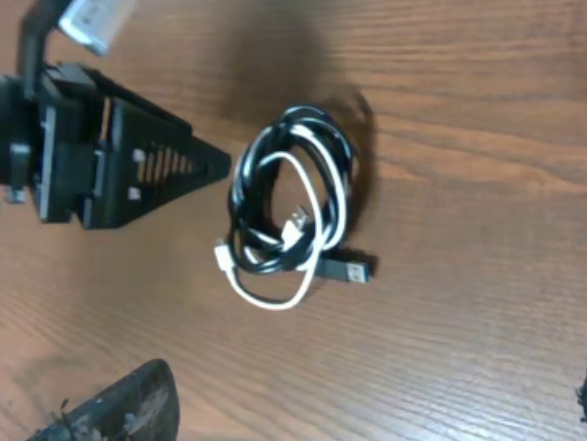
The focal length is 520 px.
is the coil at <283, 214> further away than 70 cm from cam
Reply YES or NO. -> NO
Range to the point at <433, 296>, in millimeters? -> It's about 293 mm away.
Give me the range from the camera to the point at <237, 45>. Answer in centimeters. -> Roughly 44 cm.
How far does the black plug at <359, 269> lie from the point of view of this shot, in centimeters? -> Close to 31 cm.
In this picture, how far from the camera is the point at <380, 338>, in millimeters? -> The depth is 308 mm.
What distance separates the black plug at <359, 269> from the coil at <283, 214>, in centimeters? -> It's about 8 cm.
